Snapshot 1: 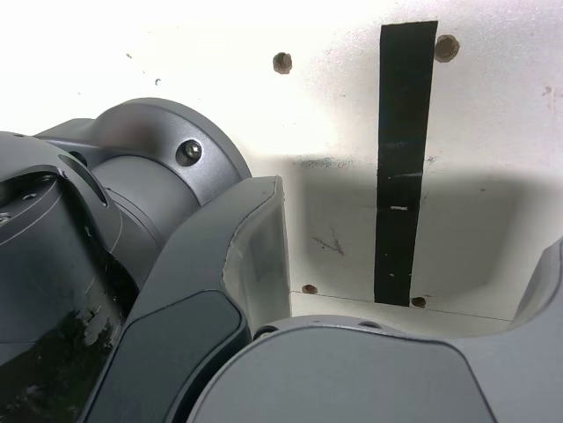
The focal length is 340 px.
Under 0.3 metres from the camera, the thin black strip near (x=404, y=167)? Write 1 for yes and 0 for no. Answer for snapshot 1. 1
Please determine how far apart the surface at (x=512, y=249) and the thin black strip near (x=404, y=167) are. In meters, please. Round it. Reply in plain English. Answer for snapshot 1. That's roughly 0.07 metres.
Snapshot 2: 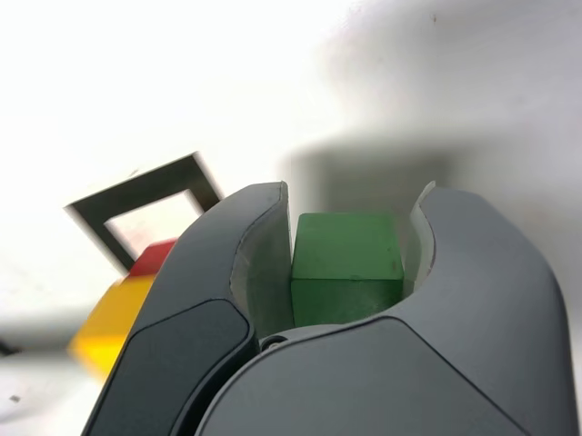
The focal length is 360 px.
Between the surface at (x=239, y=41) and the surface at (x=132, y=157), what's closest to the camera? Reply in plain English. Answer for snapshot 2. Looks like the surface at (x=239, y=41).
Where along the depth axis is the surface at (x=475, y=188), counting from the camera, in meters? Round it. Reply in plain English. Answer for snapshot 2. I'd say 0.18 metres.
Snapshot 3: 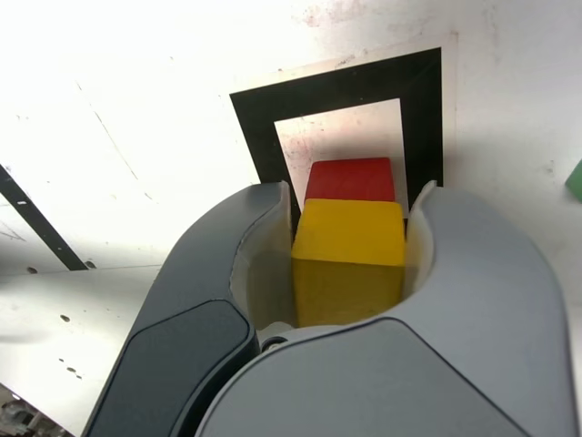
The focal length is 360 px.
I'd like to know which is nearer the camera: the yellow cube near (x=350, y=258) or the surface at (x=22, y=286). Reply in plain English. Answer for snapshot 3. Going with the yellow cube near (x=350, y=258).
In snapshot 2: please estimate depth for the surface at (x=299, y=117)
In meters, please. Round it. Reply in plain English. Somewhere near 0.17 metres.
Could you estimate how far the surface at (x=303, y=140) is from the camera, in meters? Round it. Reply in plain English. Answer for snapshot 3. Around 0.18 metres.
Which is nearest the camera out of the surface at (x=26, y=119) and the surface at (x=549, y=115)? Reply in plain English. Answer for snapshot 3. I'd say the surface at (x=549, y=115).
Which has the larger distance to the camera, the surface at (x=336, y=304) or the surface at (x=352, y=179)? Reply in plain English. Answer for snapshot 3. I think the surface at (x=352, y=179).
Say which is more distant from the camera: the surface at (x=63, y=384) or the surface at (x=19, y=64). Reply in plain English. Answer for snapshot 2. It would be the surface at (x=63, y=384).
